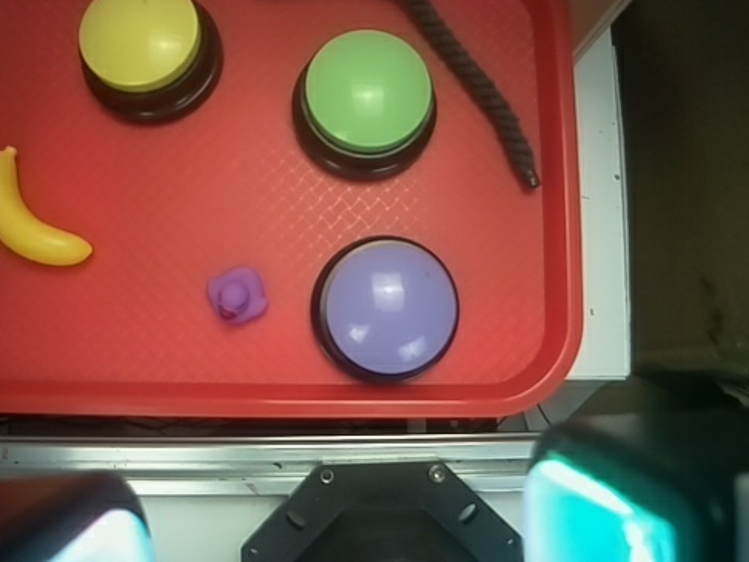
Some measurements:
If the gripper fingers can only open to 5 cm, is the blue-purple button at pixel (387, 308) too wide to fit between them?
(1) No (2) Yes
2
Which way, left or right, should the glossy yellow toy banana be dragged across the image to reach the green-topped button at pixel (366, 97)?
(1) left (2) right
2
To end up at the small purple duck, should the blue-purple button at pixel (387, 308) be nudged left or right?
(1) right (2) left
2
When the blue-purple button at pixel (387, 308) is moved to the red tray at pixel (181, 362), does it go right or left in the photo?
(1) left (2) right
1
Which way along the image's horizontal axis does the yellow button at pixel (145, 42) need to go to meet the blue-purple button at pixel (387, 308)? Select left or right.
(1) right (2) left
1
